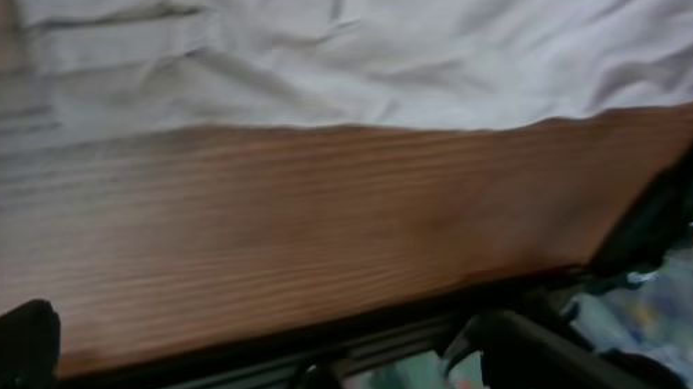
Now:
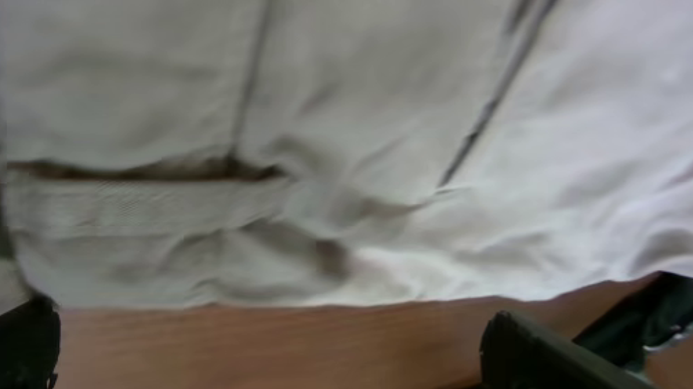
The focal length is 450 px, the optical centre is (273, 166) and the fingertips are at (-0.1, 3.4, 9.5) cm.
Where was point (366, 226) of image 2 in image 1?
[281, 54]
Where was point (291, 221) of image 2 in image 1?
[229, 53]
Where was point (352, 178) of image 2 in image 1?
[258, 15]
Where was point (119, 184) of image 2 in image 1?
[96, 27]
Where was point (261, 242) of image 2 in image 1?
[207, 68]
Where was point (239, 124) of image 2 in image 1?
out of view
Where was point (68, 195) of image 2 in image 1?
[68, 38]
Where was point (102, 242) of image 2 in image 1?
[99, 72]
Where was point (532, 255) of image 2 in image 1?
[447, 78]
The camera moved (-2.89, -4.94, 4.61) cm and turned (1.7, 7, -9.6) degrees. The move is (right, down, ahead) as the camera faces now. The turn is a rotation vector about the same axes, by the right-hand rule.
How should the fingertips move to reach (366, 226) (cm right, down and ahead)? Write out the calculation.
Same point in image 1: (281, 54)
Lens distortion: small
Corrected for the turn = (281, 54) rotated by (-1.7, -7, 9.6) degrees = (244, 66)
Parallax in y = 66 - 226 = -160 px
Pixels from centre = 66 - 166 = -100 px
Depth = (focal length * move down - pixels from centre * move ahead) / parallax = (450 * (-4.94) - (-100) * 4.61) / (-160) = (-2223 - (-461)) / (-160) = -1762 / (-160) = 11.0 cm
Right of the camera = (x - centre x) * depth / focal length = (366 - 273) * 11.0 / 450 = 2.3 cm
Down from the camera = (y - centre y) * depth / focal length = (226 - 166) * 11.0 / 450 = 1.5 cm
From the fingertips = (right, down, depth) - fingertips = (2.3, 1.5, 11.0) - (-0.1, 3.4, 9.5) = (2.4, -1.9, 1.5) cm
Between the fingers? no
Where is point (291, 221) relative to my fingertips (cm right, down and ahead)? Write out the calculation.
Same point in image 1: (229, 53)
Lens distortion: small
Corrected for the turn = (229, 53) rotated by (-1.7, -7, 9.6) degrees = (192, 55)
Parallax in y = 55 - 221 = -166 px
Pixels from centre = 55 - 166 = -111 px
Depth = (focal length * move down - pixels from centre * move ahead) / parallax = (450 * (-4.94) - (-111) * 4.61) / (-166) = (-2223 - (-511.71)) / (-166) = -1711.29 / (-166) = 10.3 cm
Right of the camera = (x - centre x) * depth / focal length = (291 - 273) * 10.3 / 450 = 0.4 cm
Down from the camera = (y - centre y) * depth / focal length = (221 - 166) * 10.3 / 450 = 1.3 cm
From the fingertips = (right, down, depth) - fingertips = (0.4, 1.3, 10.3) - (-0.1, 3.4, 9.5) = (0.5, -2.1, 0.8) cm
Between the fingers? no
